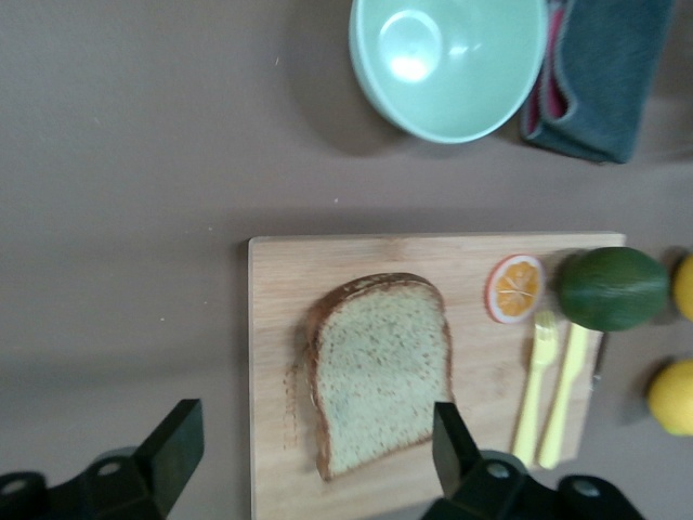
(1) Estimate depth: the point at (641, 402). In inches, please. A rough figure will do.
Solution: About 19 inches
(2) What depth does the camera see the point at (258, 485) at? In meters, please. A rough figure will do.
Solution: About 0.31 meters
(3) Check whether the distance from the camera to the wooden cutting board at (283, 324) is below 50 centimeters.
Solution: Yes
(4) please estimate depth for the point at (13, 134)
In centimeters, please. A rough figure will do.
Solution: About 22 centimeters
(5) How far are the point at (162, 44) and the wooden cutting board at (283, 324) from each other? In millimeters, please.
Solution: About 180 millimeters
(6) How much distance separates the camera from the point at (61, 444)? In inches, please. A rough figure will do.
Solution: About 10 inches
